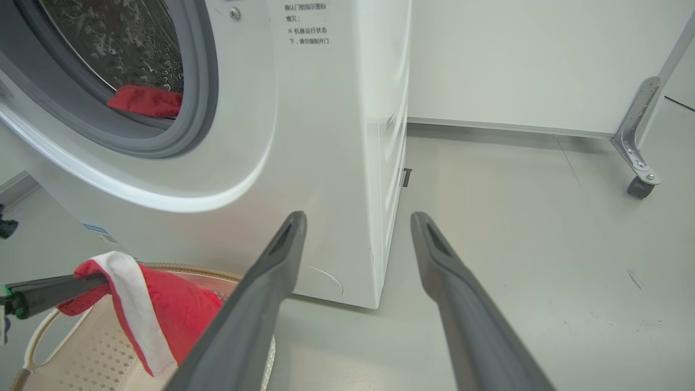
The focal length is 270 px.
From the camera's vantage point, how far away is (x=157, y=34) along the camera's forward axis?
0.52 m

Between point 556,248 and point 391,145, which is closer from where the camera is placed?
point 391,145

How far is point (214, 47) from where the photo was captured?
0.682 ft

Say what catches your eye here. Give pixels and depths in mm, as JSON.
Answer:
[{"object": "large white front-loading washing machine", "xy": [325, 136], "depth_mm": 217}]

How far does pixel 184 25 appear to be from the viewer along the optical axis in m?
0.20

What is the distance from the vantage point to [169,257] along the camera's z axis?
1.528 ft

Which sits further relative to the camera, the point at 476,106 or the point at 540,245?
the point at 476,106

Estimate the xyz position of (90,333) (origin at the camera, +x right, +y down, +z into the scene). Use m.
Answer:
(-0.357, 0.196, 0.354)

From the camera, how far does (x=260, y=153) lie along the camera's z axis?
0.27m

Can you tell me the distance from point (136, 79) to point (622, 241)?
3.133 ft

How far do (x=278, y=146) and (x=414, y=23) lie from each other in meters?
0.57

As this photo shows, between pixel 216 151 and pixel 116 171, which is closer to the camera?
pixel 216 151

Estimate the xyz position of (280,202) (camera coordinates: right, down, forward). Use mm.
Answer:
(-71, 10, 288)

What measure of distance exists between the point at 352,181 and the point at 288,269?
0.553 ft

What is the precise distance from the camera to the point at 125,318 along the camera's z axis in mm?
259

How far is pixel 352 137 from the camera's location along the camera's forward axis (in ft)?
0.70

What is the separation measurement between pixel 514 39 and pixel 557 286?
526 mm

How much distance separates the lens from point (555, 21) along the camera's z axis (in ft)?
1.78
